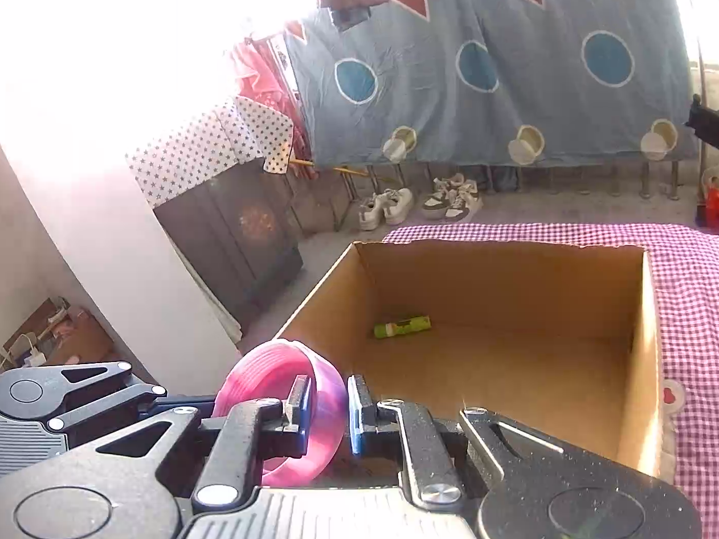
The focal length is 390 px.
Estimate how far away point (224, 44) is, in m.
1.51
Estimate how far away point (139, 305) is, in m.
0.92
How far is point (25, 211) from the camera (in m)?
0.69
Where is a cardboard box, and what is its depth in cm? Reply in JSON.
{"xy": [544, 335], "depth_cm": 36.2}
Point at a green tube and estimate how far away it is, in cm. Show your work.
Location: (419, 323)
Edge pixels: (373, 332), (430, 321)
Apparent size = sqrt((430 - 373)**2 + (332 - 321)**2) = 58 px
True size ~ 6.7 cm
Depth = focal length * true size / apparent size = 390 * 6.7 / 58 = 45.1 cm
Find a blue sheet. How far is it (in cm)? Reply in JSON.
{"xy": [544, 55], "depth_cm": 98.4}
